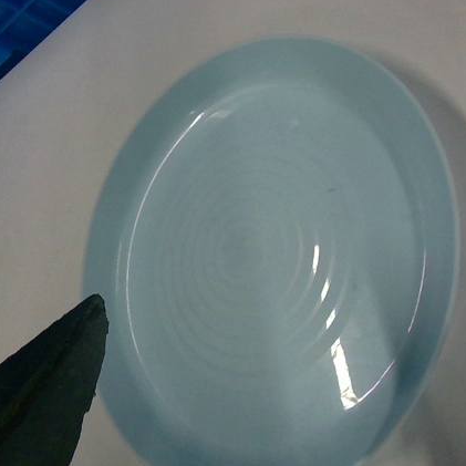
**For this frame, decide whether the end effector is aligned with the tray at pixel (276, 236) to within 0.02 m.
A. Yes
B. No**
B

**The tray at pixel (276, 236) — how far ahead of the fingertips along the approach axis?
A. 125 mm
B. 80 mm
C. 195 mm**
B

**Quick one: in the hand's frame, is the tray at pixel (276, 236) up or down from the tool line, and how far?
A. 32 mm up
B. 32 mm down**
B

